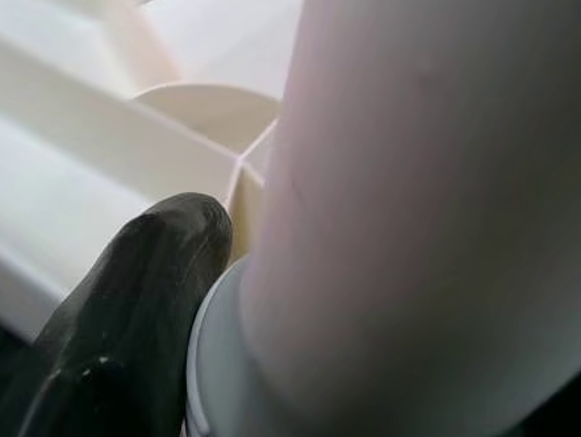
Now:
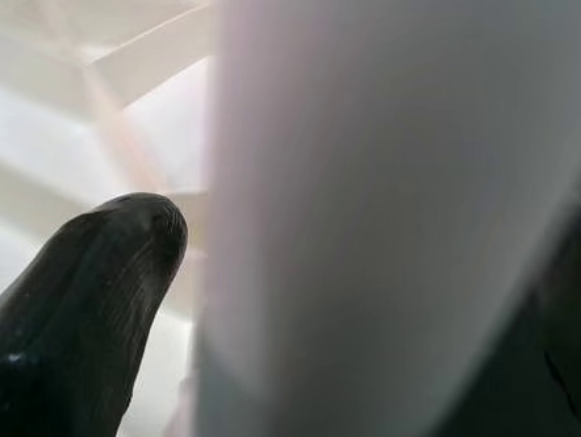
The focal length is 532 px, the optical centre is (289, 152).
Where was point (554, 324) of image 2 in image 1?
on the gripper
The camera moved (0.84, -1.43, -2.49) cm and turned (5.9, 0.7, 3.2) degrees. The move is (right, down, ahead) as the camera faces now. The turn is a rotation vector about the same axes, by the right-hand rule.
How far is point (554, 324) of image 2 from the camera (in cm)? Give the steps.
In image 1: it moves with the camera, so can't triangulate
Depth by eye: about 8.1 cm
